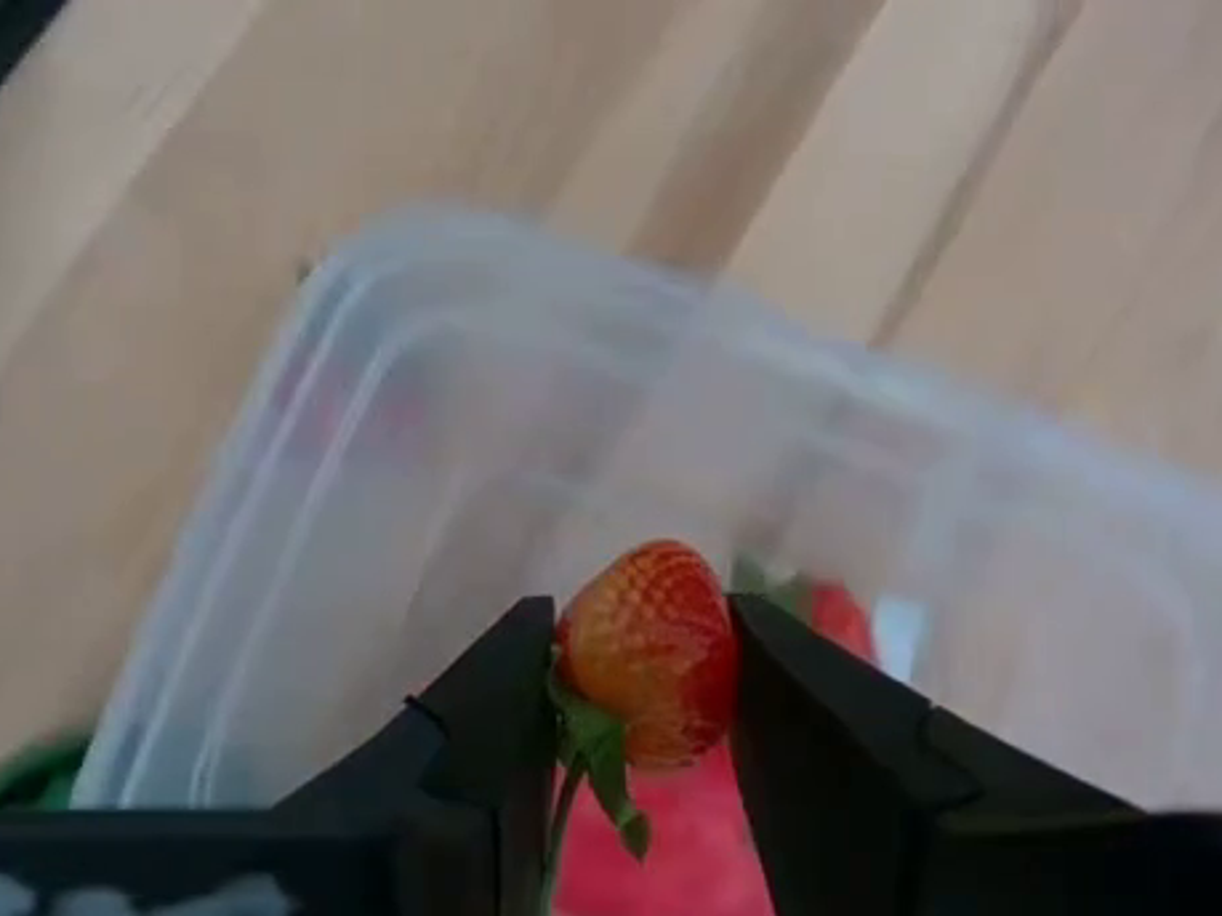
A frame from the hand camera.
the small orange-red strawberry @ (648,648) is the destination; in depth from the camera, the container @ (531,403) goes closer
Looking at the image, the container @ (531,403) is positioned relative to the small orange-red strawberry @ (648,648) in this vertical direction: up.
